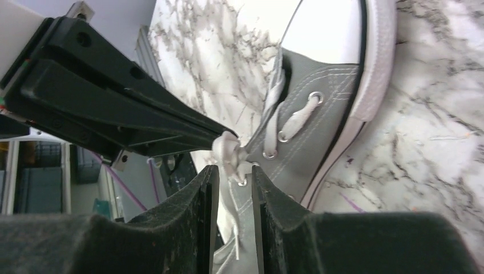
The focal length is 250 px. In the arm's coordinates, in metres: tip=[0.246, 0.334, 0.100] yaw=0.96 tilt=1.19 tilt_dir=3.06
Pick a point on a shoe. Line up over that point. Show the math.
Shoe: at (328, 85)
Where the gripper would land: (279, 167)
Gap right in the picture ≈ 0.037 m
Gap up in the picture ≈ 0.050 m
Picture right, in the arm's axes = (cos(yaw), sin(yaw)) = (cos(0.96), sin(0.96)) = (0.574, 0.819)
Picture up, in the arm's axes = (-sin(yaw), cos(yaw)) = (-0.819, 0.574)
Move = gap right × picture right + gap up × picture up = 0.037 × (0.574, 0.819) + 0.050 × (-0.819, 0.574) = (-0.020, 0.059) m
New position = tip + move = (0.246, 0.334) + (-0.020, 0.059) = (0.226, 0.393) m
Length of the move = √((-0.020)² + 0.059²) = 0.062 m
Lined up to begin with (within 0.02 m)? 0.062 ≥ 0.02, so no
